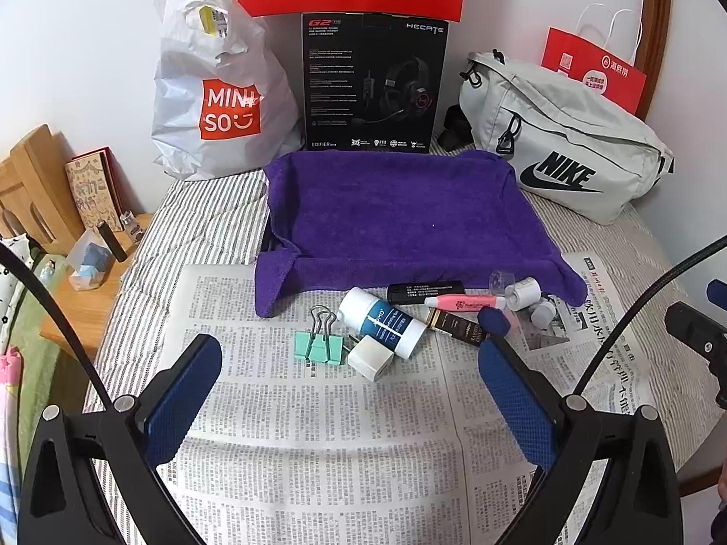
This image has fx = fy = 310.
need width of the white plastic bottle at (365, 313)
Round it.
3 cm
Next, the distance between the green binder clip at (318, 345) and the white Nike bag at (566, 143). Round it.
44 cm
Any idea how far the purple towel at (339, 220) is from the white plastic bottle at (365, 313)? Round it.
15 cm
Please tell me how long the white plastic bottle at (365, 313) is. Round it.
7 cm
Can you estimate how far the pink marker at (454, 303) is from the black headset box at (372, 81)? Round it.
33 cm
